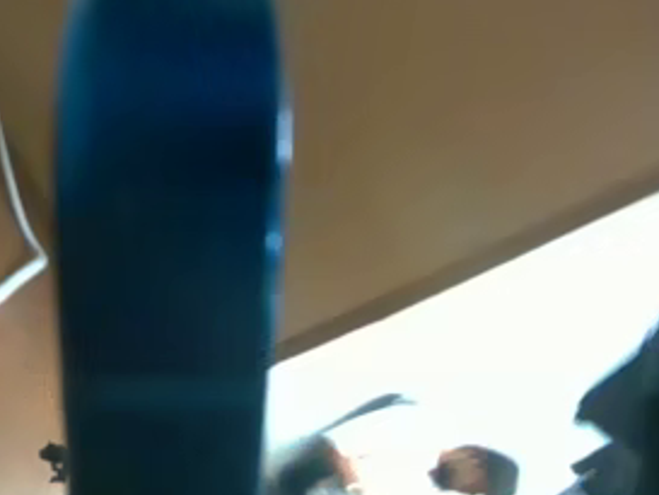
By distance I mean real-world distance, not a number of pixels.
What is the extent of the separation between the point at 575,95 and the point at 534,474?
1.927m

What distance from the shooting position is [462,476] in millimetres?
2625

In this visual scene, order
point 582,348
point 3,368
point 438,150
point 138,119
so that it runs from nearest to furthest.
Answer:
point 138,119
point 3,368
point 438,150
point 582,348

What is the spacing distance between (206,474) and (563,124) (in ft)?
3.029

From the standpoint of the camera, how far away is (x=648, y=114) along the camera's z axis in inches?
36.77

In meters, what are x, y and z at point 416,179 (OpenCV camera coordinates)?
(0.095, -0.079, 0.940)

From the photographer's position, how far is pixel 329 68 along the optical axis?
0.878 metres

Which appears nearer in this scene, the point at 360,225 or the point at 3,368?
the point at 3,368

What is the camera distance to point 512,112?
918mm

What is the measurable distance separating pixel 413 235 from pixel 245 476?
36.13 inches

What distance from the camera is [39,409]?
0.634m

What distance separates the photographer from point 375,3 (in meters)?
0.855

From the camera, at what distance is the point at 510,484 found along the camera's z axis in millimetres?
2547

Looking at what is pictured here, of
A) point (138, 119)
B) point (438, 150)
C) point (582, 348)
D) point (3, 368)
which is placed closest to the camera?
point (138, 119)

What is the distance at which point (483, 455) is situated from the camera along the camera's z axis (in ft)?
8.519

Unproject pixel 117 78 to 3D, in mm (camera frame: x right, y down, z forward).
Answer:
(-13, -11, 48)

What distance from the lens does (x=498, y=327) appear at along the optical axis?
2.765m

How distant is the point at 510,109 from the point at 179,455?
0.900m

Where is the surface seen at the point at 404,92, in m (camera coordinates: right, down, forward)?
(0.079, -0.172, 0.896)

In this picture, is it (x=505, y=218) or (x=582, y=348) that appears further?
(x=582, y=348)

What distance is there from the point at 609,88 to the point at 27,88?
0.648m

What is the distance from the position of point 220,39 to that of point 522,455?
2.687 m

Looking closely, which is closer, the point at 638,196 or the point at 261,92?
the point at 261,92
